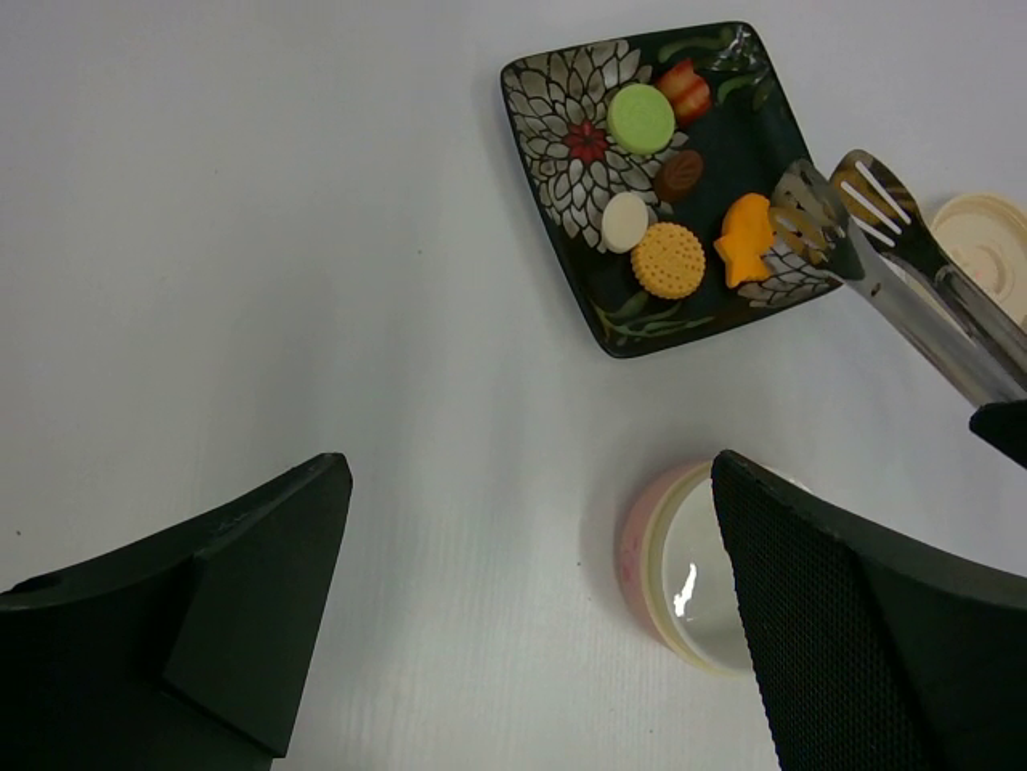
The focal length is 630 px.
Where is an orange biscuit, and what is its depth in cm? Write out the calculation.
Pixel: (668, 261)
Edge pixels: (637, 245), (702, 277)
Span in the image = √((702 − 637)² + (277 − 245)²) = 72 px
Actual span ≈ 4.5 cm
Distance = focal length × actual span / span in the image = 630 × 4.5 / 72 = 39.4 cm
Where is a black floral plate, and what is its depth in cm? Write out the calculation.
Pixel: (557, 92)
Edge pixels: (628, 37), (719, 332)
Span in the image = √((719 − 628)² + (332 − 37)²) = 309 px
Actual span ≈ 19.3 cm
Distance = focal length × actual span / span in the image = 630 × 19.3 / 309 = 39.3 cm
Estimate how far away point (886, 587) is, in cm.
7.5
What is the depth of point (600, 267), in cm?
37.6
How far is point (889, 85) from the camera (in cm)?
46.5
